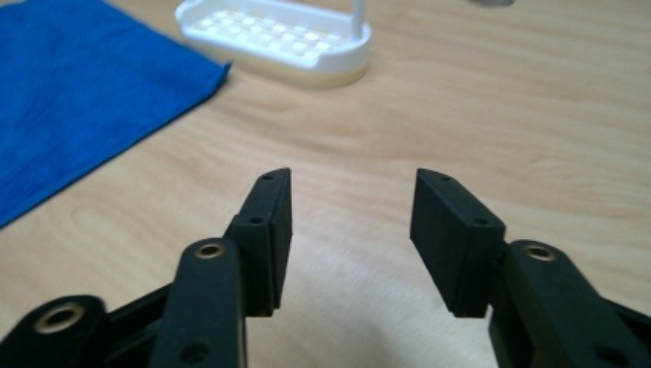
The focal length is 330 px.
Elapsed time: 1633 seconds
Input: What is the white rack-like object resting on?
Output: the wooden table
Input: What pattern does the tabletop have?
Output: The tabletop has a light wood grain pattern.
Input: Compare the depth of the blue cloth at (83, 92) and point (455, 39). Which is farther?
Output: point (455, 39)
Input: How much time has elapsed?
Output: The elapsed time is 1633 seconds.
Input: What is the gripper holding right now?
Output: nothing
